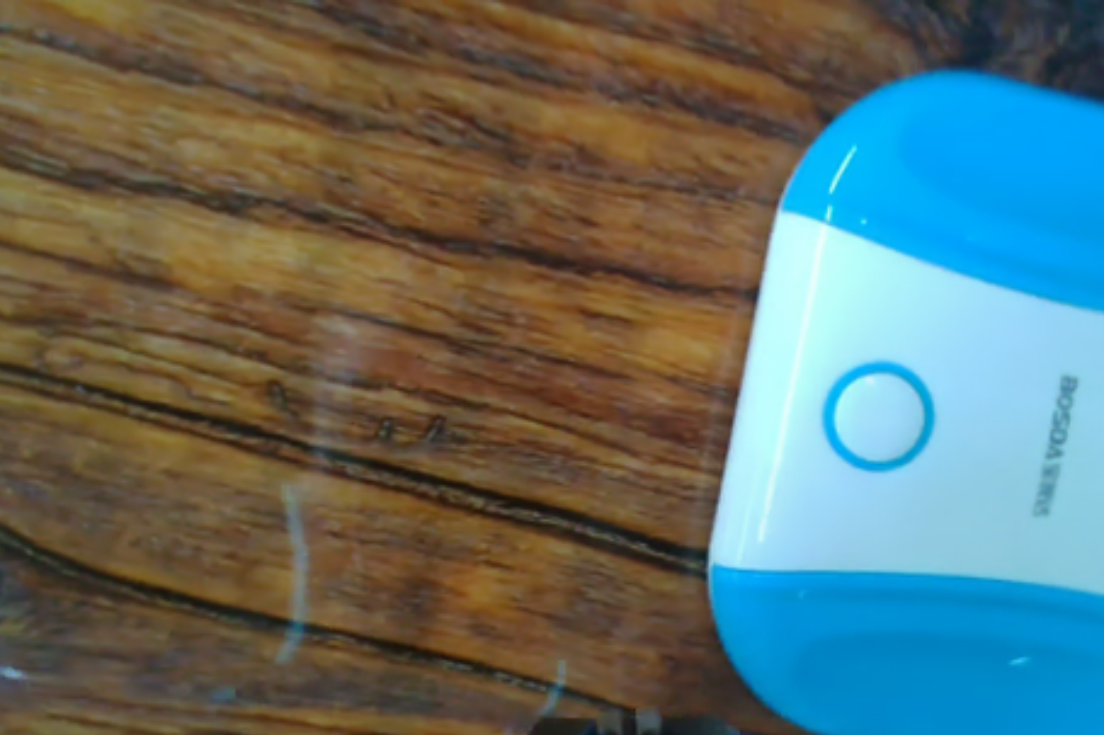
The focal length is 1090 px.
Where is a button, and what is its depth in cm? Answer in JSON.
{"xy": [877, 401], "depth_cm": 26.1}
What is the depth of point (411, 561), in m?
0.28
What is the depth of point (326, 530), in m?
0.27
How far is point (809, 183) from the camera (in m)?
0.27
